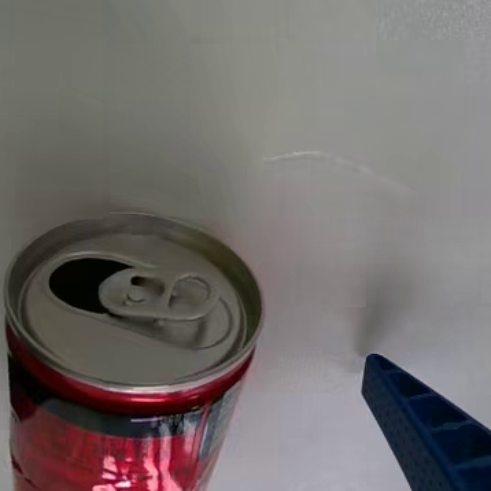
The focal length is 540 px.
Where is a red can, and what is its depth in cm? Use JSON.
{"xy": [121, 427], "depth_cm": 9.7}
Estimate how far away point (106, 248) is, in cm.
12.5
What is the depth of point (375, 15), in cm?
10.1
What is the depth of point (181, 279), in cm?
12.0
